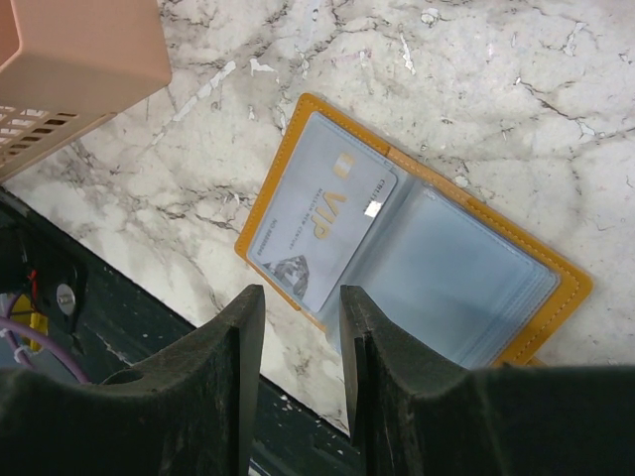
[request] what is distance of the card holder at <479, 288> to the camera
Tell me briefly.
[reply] Depth: 6.9 in.
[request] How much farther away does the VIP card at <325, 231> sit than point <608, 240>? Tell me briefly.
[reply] 2.3 in.
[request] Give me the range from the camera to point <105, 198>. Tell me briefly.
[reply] 13.3 in or so.
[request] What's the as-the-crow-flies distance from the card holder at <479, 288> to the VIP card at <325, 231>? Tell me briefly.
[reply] Close to 3.1 in.
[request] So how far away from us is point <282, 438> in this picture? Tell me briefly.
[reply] Around 10.5 in.
